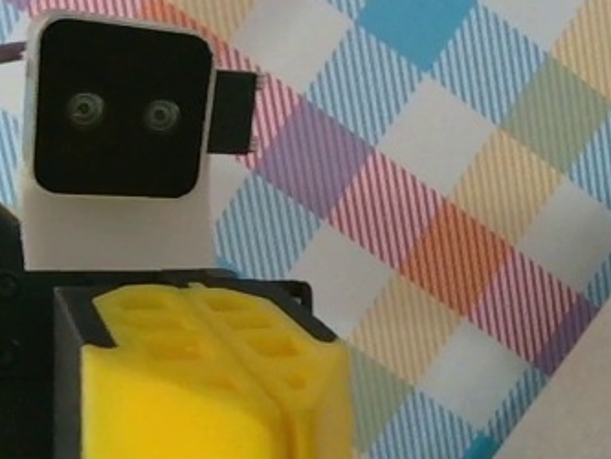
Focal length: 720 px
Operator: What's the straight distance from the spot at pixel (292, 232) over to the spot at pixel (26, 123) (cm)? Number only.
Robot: 55.5
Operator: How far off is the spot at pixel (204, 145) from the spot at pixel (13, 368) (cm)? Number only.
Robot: 6.9
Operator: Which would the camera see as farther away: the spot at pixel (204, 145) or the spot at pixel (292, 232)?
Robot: spot at pixel (292, 232)
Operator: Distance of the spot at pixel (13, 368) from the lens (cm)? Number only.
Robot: 16.0
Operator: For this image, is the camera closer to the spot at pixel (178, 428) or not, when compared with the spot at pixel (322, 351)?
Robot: yes
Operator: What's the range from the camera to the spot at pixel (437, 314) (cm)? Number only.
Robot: 73.5
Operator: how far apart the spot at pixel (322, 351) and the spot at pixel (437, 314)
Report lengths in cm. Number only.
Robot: 61.9
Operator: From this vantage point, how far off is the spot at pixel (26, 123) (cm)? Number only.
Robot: 16.4
